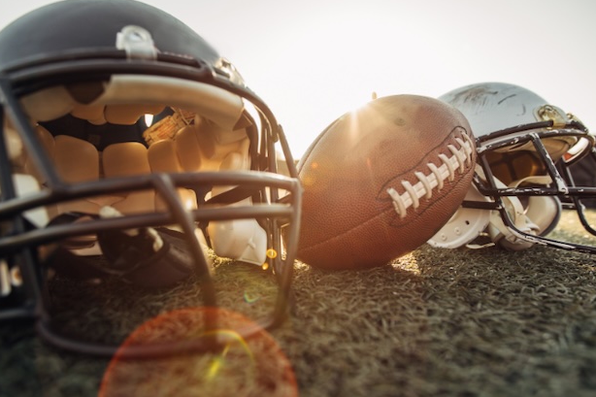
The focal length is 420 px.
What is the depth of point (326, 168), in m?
0.46
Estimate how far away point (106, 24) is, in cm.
35.2
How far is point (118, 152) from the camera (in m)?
0.55
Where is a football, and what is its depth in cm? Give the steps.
Position in the image: (383, 181)
Edges: (300, 258), (457, 111)
Size in pixels = sqrt((457 - 300)**2 + (258 - 111)**2) = 215 px
Physical size ~ 23.5 cm
Depth = focal length * physical size / size in pixels = 420 * 23.5 / 215 = 45.9 cm
